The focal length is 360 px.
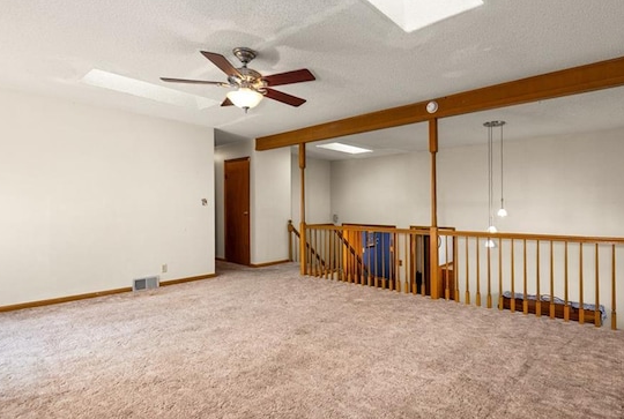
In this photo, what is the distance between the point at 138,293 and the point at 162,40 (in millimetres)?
3382

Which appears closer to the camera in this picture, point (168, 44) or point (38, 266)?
point (168, 44)

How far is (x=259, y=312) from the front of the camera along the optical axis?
3.93 metres

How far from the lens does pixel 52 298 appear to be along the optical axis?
4.50m

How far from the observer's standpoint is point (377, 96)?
14.0ft

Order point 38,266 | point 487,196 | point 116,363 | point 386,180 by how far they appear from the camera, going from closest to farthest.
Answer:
point 116,363 < point 38,266 < point 487,196 < point 386,180

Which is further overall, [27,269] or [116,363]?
[27,269]

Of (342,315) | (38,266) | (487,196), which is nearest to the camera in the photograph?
(342,315)

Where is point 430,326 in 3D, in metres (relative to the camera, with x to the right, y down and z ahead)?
(1.12, 1.10, 3.31)

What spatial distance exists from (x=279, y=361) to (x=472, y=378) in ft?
4.37

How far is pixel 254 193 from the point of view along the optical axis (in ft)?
22.7

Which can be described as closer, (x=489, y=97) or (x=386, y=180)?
(x=489, y=97)

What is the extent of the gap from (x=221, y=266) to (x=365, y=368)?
5140 millimetres

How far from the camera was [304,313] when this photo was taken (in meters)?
3.84

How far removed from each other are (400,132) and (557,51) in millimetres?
3371

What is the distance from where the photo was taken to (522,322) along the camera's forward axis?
131 inches

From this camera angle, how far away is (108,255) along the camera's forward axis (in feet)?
16.2

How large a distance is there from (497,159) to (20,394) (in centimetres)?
766

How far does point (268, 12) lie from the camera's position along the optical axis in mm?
2463

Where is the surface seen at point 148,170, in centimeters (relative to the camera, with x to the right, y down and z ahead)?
(-231, -56, 529)

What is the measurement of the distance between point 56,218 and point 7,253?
0.58m

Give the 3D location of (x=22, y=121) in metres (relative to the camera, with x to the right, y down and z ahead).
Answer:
(-3.26, -0.99, 4.30)

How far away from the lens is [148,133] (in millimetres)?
5270
